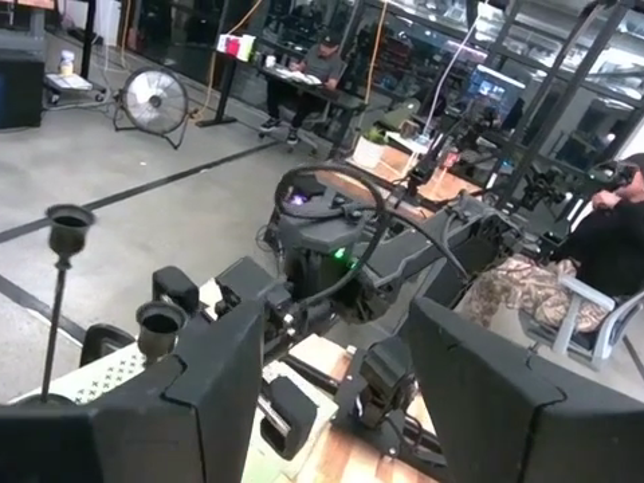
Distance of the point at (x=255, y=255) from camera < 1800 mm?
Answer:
No
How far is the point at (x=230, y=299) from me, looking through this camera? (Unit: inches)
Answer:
Roughly 13.7 in from the viewpoint.
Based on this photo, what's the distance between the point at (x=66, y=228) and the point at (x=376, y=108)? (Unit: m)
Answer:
About 4.524 m.
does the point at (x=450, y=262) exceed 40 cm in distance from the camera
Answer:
Yes
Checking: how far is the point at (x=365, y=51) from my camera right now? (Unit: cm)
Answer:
Approximately 436.7 cm.
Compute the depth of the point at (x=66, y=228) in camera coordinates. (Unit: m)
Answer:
That's 0.306 m.
